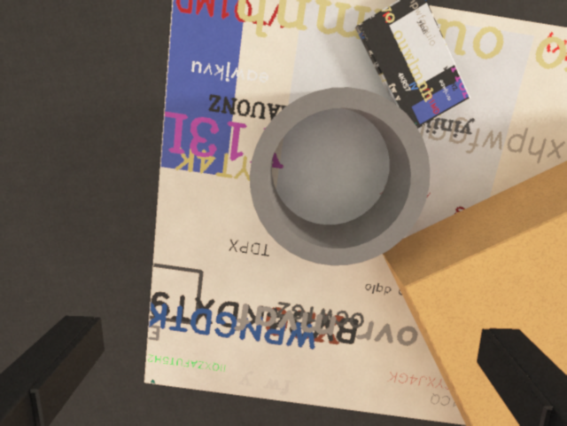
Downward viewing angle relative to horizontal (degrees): 76
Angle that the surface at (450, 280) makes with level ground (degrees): 0
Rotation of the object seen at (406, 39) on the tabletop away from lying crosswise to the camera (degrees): 60
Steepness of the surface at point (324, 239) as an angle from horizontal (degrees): 90
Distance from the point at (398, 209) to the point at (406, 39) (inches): 3.9
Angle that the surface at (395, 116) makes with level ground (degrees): 0
